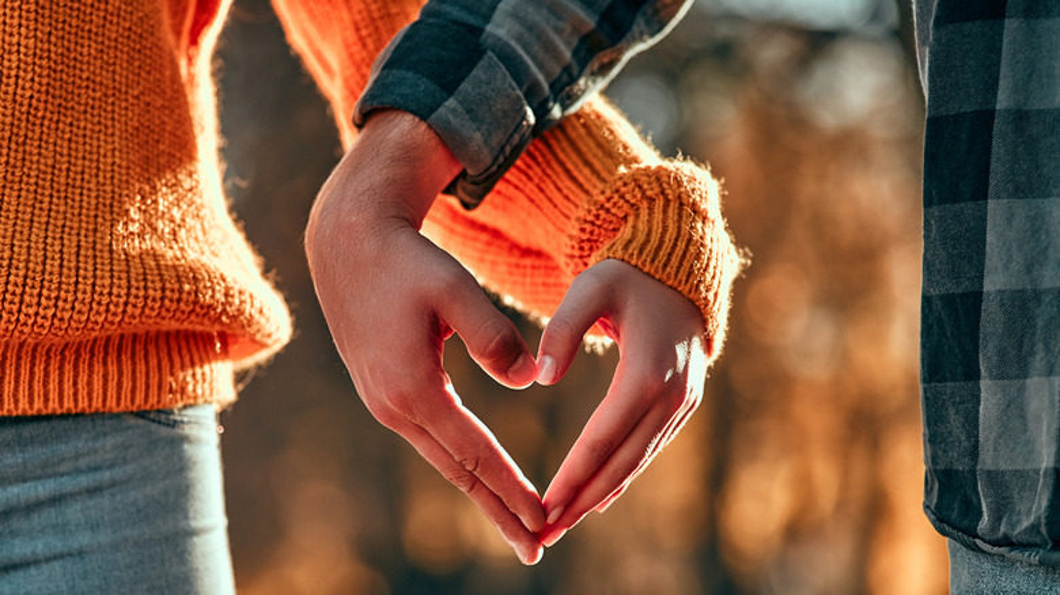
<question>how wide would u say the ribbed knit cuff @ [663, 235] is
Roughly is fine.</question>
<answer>Roughly 7cm.</answer>
